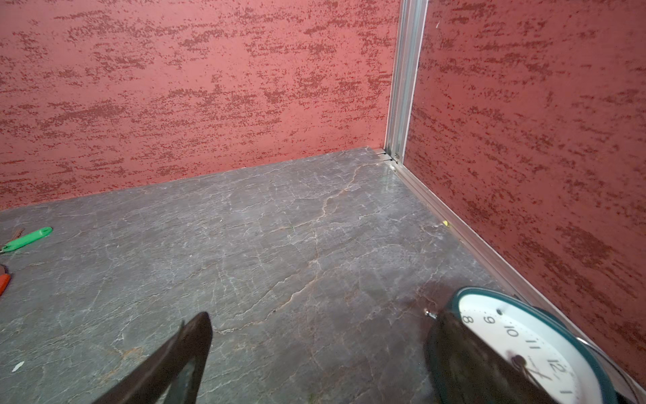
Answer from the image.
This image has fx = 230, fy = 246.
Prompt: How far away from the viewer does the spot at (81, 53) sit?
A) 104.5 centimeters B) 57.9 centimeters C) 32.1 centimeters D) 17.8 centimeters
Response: C) 32.1 centimeters

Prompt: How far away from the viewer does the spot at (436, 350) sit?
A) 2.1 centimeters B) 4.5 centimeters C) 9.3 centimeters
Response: C) 9.3 centimeters

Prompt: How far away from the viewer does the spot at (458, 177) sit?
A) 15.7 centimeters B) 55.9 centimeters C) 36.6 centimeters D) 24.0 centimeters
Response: C) 36.6 centimeters

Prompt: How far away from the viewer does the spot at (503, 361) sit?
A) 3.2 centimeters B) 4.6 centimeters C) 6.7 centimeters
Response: C) 6.7 centimeters

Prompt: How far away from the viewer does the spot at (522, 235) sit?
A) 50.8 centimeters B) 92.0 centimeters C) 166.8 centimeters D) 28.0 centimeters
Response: D) 28.0 centimeters

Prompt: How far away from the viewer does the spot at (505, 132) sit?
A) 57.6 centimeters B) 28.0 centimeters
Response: B) 28.0 centimeters

